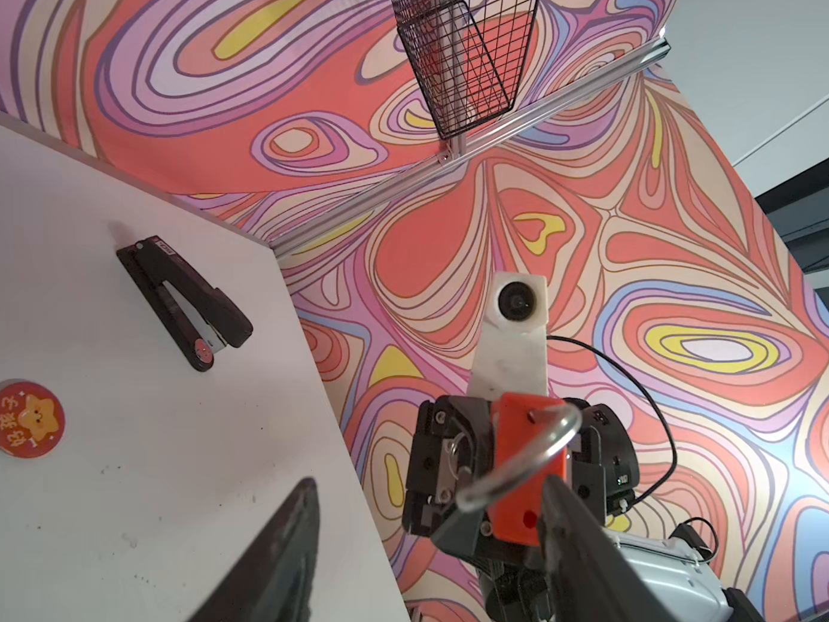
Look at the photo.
[request] Hey, quick one: is the round red badge or the black stapler the smaller object in real life?
[reply] The round red badge
[request] camera-relative depth of the round red badge versus the black stapler: closer or farther?
[reply] Closer
[request] With the round red badge as the goal, is the required motion of the black stapler to the left or to the right in the image?
[reply] Left
